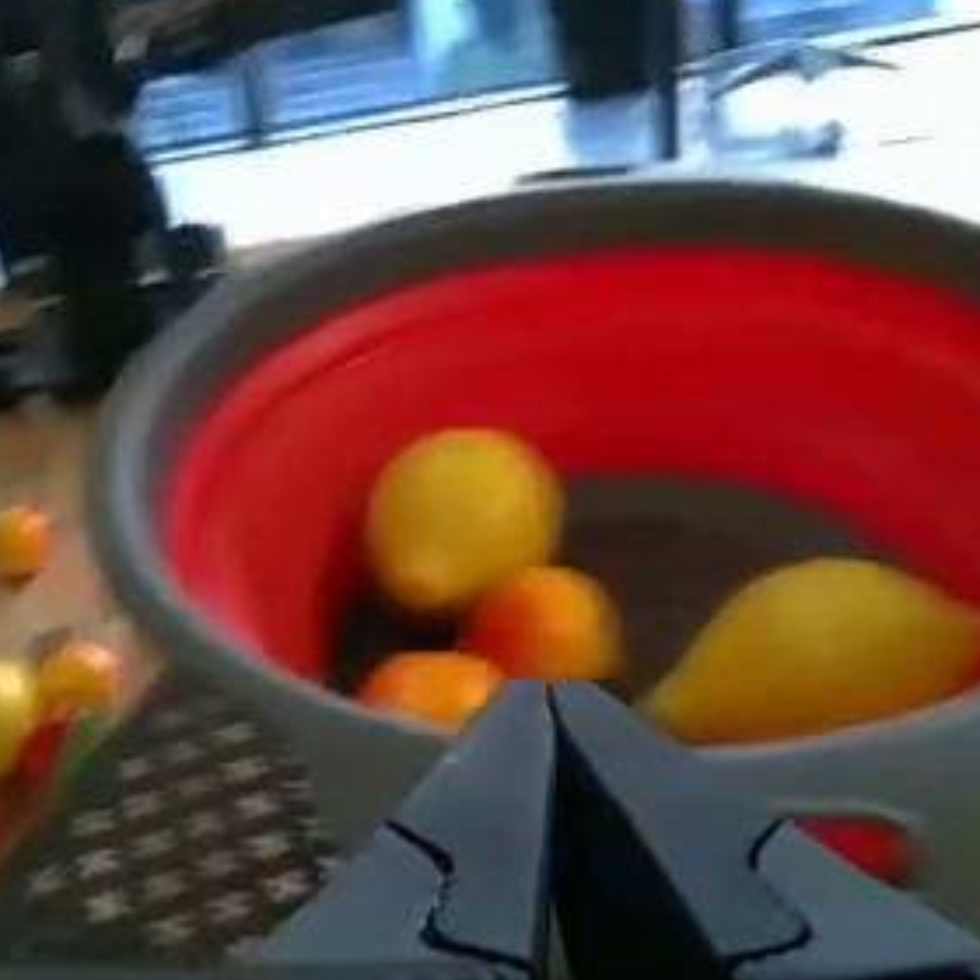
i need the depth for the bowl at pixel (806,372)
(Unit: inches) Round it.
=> 11 inches
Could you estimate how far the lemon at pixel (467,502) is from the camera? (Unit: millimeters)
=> 252 millimeters
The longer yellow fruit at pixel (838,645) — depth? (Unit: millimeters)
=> 202 millimeters
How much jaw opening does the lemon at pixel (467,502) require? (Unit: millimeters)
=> 46 millimeters
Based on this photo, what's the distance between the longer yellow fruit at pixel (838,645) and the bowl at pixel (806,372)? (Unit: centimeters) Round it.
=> 10 centimeters
